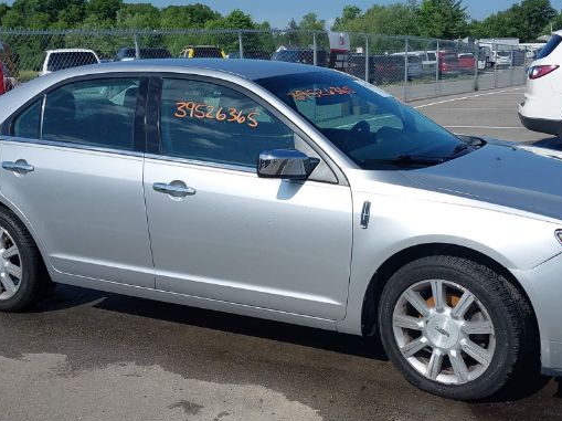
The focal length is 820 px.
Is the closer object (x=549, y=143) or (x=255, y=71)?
(x=255, y=71)

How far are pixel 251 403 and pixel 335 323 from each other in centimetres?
60

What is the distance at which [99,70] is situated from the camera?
16.8 feet

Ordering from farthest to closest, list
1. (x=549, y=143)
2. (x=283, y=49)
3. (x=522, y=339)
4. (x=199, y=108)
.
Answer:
(x=283, y=49)
(x=549, y=143)
(x=199, y=108)
(x=522, y=339)

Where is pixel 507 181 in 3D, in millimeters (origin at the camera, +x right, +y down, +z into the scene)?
(1151, -146, 4137)

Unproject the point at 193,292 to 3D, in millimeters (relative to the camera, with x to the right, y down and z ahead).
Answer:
(-497, 467, 4663)

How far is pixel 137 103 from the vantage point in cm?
490

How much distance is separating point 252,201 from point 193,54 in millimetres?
16750

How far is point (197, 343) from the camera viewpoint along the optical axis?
4.94 meters

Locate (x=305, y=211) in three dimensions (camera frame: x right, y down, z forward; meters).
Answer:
(0.12, 0.01, 4.20)

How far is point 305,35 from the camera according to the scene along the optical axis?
62.5 ft

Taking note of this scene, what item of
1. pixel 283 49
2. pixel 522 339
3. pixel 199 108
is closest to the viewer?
pixel 522 339

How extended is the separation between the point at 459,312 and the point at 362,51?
19.5m

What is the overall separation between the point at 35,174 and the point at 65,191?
0.26 metres

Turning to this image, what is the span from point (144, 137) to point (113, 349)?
127 cm

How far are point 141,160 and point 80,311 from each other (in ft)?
4.68

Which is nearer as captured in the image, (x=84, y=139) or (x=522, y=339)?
(x=522, y=339)

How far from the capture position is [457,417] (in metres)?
3.85

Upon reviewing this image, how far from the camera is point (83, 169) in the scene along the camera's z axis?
194 inches

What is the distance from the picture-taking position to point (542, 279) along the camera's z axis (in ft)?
12.0

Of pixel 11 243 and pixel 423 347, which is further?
pixel 11 243

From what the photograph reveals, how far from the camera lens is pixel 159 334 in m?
5.13

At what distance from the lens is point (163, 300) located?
485 centimetres
